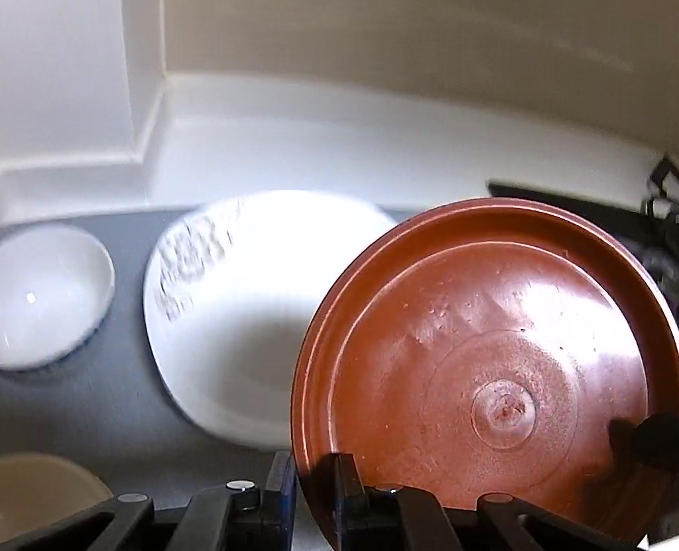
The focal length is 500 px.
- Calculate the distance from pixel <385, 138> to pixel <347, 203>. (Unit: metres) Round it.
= 0.19
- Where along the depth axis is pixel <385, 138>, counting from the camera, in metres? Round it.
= 0.56
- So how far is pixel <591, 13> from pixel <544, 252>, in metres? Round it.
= 0.47
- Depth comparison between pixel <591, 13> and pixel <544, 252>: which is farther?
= pixel <591, 13>
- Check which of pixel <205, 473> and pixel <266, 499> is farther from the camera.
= pixel <205, 473>
